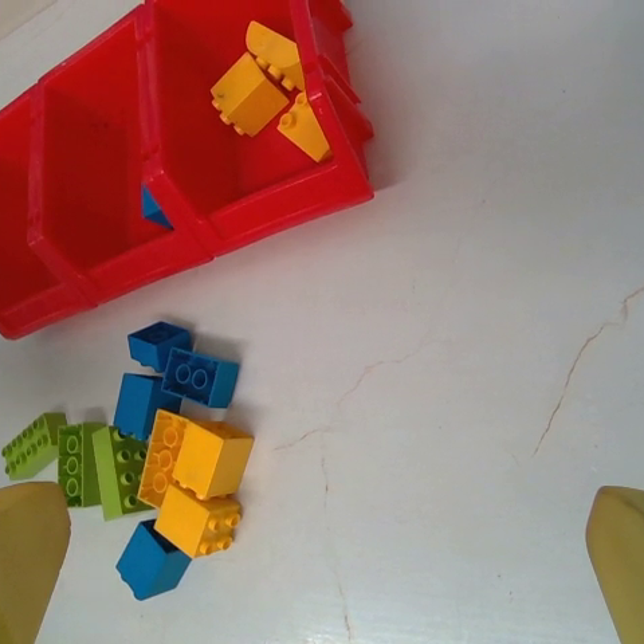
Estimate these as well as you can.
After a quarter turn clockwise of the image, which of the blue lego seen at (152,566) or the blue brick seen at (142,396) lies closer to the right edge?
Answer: The blue brick.
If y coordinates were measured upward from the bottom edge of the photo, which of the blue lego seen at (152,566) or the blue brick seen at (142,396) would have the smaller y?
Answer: The blue lego.
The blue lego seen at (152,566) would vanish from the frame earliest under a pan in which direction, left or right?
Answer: Right.
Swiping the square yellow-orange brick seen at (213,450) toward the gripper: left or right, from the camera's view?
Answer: Right.
